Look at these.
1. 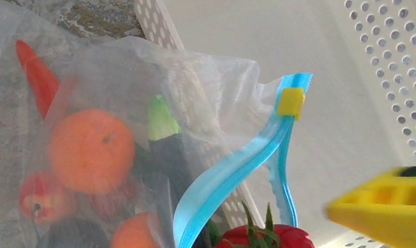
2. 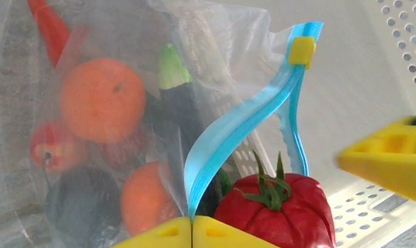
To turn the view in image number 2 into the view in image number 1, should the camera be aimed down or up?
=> up
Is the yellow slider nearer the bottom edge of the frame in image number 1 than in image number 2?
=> yes
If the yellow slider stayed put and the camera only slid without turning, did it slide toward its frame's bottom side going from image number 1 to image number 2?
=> yes
